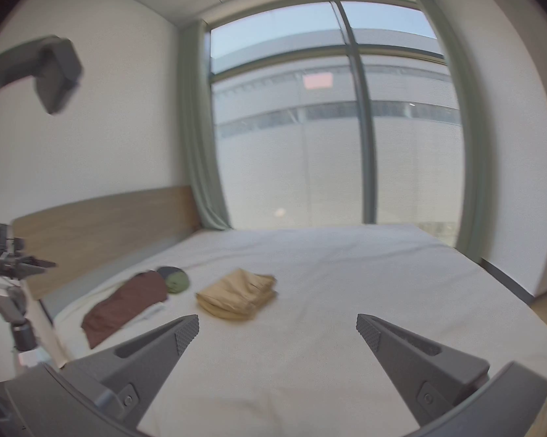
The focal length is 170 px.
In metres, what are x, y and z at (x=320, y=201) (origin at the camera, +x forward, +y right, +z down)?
(1.512, 0.423, -0.154)

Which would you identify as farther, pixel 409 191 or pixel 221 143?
pixel 221 143

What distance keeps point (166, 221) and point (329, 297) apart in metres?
1.336

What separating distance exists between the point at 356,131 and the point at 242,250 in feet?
4.442

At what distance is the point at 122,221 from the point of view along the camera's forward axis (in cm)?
90.0

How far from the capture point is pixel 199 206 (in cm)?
153.1

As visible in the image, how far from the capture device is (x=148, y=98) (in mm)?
1094

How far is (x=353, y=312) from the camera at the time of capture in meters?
0.424

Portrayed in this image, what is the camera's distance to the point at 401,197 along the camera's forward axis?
4.071ft

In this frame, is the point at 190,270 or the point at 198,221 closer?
the point at 190,270

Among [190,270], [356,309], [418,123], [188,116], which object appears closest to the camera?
[356,309]

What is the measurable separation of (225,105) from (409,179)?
6.004 ft

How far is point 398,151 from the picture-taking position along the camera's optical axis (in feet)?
3.842

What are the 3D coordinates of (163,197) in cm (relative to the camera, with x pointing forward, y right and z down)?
(125.9, -90.0, -18.1)

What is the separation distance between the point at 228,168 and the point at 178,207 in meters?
0.593

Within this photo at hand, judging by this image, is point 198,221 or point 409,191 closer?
point 409,191

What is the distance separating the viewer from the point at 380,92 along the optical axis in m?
1.112

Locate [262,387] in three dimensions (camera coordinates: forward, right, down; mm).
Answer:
(249, -25, 340)

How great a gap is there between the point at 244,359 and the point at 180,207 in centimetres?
142.2

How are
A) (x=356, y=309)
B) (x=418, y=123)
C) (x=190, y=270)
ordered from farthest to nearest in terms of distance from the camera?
(x=418, y=123) > (x=190, y=270) > (x=356, y=309)

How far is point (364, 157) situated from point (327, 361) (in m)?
1.435

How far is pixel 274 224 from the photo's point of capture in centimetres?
163.6

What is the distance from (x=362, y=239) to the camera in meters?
0.999
